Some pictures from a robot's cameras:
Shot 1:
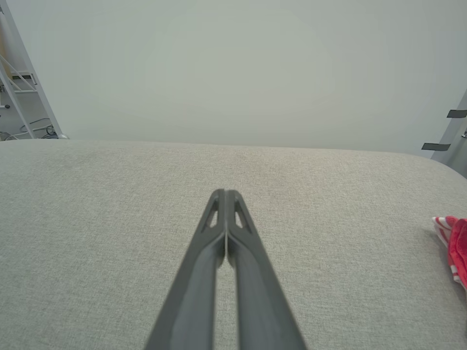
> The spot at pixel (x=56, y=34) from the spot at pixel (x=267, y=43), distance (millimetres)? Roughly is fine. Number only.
573
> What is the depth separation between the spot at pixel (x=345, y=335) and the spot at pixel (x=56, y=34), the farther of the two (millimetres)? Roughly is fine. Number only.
399
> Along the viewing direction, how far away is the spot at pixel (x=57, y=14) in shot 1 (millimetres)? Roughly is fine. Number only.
573
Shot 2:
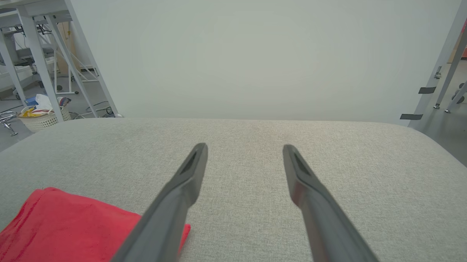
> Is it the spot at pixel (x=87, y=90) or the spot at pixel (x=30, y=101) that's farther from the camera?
spot at pixel (x=87, y=90)
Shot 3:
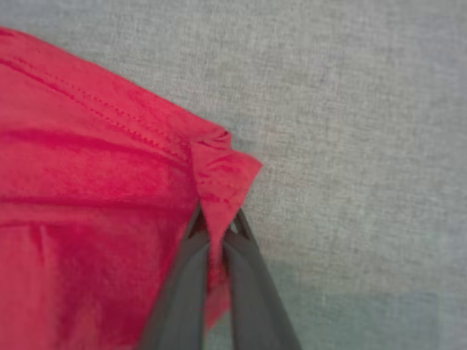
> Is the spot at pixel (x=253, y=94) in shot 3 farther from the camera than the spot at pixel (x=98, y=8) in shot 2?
no
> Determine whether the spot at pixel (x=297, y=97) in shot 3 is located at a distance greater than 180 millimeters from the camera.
no
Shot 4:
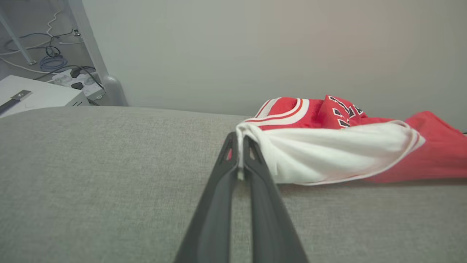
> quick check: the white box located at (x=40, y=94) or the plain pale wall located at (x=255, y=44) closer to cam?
plain pale wall
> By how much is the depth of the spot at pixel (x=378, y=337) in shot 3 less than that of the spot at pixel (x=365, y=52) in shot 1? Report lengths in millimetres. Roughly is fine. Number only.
427
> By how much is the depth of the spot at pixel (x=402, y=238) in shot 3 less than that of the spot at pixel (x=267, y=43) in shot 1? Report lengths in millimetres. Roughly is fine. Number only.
442
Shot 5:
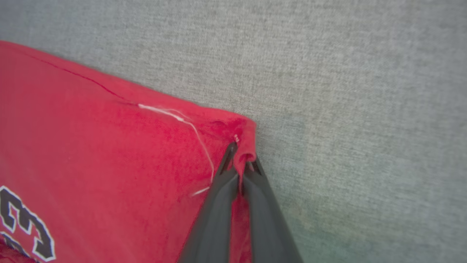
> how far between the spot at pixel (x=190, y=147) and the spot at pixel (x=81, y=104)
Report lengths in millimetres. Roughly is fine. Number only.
82
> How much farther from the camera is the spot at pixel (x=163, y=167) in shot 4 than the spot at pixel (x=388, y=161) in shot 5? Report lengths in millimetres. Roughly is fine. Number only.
86
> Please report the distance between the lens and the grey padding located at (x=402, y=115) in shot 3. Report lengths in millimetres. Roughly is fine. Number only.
114
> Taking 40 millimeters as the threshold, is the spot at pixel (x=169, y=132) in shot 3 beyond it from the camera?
yes
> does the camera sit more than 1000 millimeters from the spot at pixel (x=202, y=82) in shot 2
no
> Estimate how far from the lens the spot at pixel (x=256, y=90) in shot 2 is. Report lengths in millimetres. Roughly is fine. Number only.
668
